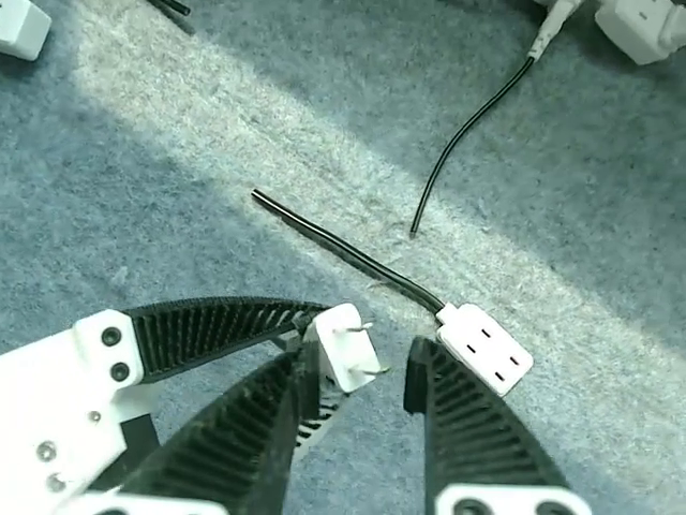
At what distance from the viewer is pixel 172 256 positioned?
27.7 cm

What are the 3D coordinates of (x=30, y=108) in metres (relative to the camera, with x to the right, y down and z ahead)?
(-0.187, -0.087, 0.278)

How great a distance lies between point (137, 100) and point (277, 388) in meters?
0.239

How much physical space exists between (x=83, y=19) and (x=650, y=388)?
0.397 meters

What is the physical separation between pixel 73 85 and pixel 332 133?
0.152 metres

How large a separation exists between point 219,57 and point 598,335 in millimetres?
277

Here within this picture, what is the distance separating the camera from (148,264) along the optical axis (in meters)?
0.277

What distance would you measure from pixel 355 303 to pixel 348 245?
1.33 inches

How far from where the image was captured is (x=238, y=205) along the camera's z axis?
280 millimetres

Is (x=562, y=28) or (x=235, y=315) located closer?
(x=235, y=315)

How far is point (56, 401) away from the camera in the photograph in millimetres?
121

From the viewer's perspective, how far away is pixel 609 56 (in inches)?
11.54

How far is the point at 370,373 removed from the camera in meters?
0.153

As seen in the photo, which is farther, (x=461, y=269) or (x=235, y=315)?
(x=461, y=269)

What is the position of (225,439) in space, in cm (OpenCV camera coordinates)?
(-2.4, 3.3, 8.9)

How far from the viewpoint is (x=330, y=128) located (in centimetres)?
28.5

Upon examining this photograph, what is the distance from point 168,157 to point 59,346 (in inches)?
7.02

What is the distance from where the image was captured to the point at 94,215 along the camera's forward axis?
277mm

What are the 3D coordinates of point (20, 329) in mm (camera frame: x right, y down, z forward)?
(-188, 40, 271)

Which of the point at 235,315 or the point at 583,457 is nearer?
the point at 235,315

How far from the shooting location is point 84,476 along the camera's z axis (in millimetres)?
120
